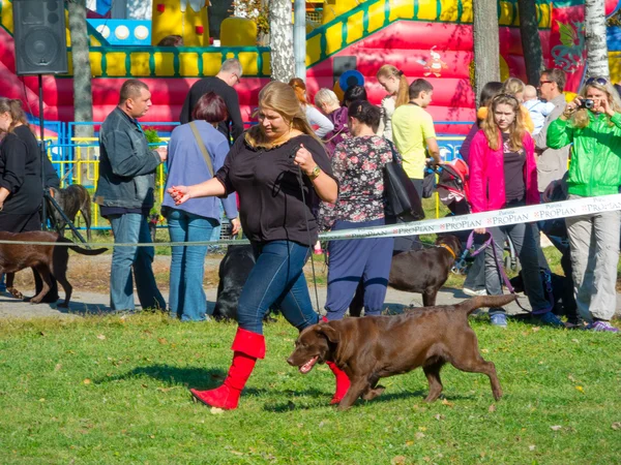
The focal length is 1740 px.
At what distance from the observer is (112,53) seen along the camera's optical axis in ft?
125

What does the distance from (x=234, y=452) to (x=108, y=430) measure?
3.69 ft

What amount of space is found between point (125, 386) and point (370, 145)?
2.85 m

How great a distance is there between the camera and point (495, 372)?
10.7 metres

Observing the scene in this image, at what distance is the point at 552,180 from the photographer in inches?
723

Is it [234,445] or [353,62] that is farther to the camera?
[353,62]

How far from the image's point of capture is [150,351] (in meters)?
13.5

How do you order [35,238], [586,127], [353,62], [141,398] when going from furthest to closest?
1. [353,62]
2. [35,238]
3. [586,127]
4. [141,398]

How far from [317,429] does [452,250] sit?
677cm

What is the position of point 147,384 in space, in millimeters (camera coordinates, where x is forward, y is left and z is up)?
(11736, 1097, -1028)

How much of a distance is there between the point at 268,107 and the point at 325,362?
1.54 m

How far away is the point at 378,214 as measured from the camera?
13.3 metres

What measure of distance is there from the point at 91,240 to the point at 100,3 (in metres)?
39.1

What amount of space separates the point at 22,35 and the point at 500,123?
6966mm

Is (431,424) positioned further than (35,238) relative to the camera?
No

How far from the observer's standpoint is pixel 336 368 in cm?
1079

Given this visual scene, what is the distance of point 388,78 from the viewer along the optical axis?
19507mm

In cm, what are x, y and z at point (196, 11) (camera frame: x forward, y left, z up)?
(4711, 309, 597)

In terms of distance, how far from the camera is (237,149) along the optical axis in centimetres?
1058

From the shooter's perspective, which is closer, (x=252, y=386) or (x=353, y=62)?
(x=252, y=386)

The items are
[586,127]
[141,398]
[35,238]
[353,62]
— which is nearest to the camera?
[141,398]

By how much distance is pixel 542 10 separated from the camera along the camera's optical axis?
4040 centimetres

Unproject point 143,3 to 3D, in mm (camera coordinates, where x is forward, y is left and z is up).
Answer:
(61630, 5909, 8104)
